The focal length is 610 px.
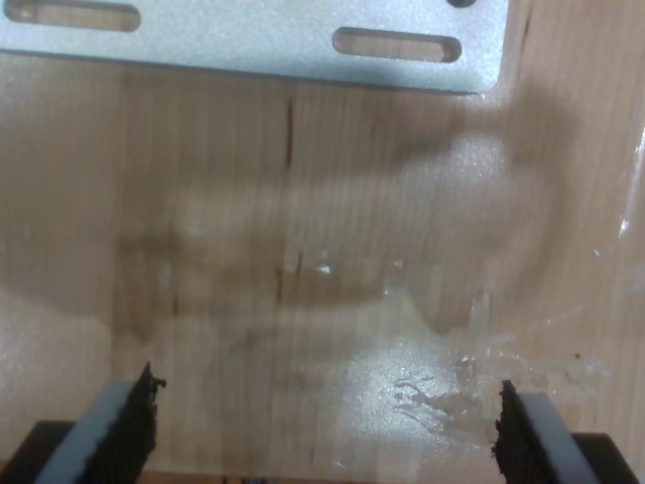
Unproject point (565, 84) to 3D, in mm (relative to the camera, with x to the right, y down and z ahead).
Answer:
(62, -41, 161)

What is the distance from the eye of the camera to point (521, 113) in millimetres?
162

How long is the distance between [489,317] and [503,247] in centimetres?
2.0

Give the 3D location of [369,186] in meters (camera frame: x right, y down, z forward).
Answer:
(0.011, -0.014, 0.164)

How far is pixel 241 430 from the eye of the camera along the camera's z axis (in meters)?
0.177

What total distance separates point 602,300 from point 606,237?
18mm

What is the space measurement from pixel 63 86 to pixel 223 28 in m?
0.043

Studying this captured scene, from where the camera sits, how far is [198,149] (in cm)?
16.0

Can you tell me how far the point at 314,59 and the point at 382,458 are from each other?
0.373ft

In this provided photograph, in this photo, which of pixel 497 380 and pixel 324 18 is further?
pixel 497 380

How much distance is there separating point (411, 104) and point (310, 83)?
27mm

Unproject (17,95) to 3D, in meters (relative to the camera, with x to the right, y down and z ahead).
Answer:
(-0.078, -0.036, 0.155)

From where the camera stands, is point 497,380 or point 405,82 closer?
point 405,82

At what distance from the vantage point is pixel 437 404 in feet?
0.585

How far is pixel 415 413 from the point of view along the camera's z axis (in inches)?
7.02

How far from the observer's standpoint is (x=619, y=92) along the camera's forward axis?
162mm

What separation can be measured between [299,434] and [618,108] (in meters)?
0.125

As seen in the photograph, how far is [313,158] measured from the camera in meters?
0.162

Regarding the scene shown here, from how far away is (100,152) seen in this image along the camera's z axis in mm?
159

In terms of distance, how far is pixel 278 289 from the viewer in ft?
0.555
